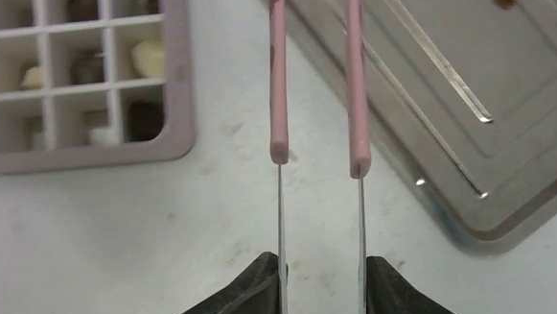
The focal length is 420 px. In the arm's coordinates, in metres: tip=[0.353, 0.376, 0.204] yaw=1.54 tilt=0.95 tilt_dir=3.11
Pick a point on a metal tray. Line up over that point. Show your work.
Metal tray: at (522, 92)
Where the gripper would land: (324, 253)
Gap right in the picture ≈ 0.166 m
Gap up in the picture ≈ 0.135 m
Picture right, in the arm's axes = (cos(yaw), sin(yaw)) = (cos(1.54), sin(1.54)) = (0.031, 1.000)
Picture up, in the arm's axes = (-sin(yaw), cos(yaw)) = (-1.000, 0.031)
Move = gap right × picture right + gap up × picture up = 0.166 × (0.031, 1.000) + 0.135 × (-1.000, 0.031) = (-0.130, 0.170) m
New position = tip + move = (0.353, 0.376) + (-0.130, 0.170) = (0.223, 0.546) m
Length of the move = √((-0.130)² + 0.170²) = 0.214 m
Lined up before the move (within 0.02 m)? 0.214 ≥ 0.02, so no
